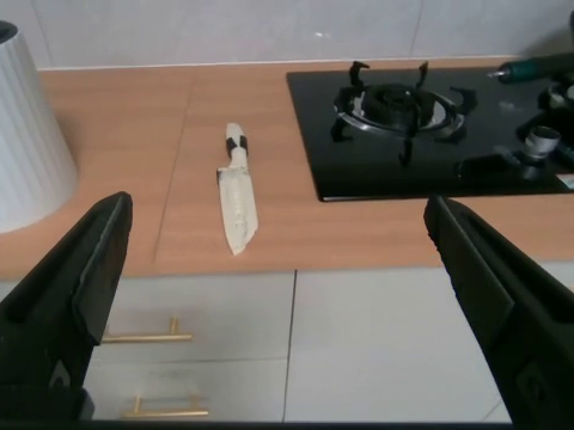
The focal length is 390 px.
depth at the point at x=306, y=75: 74.7 centimetres
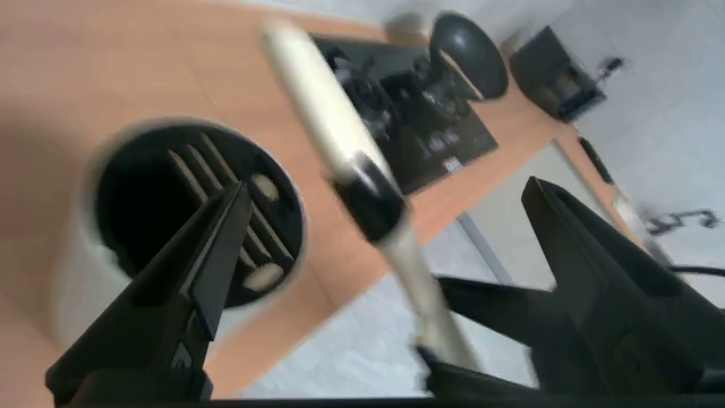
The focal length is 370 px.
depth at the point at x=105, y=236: 20.1 centimetres
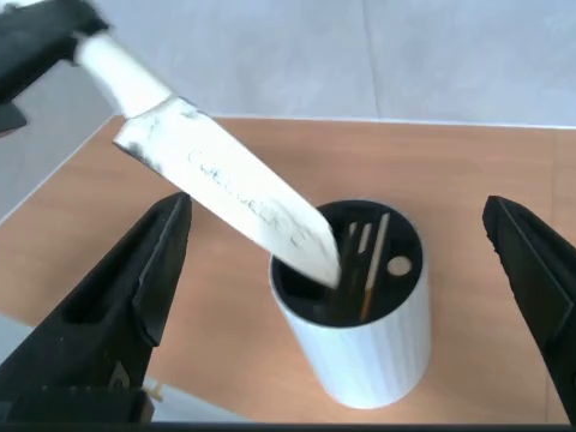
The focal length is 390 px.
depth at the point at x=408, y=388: 42.4 centimetres
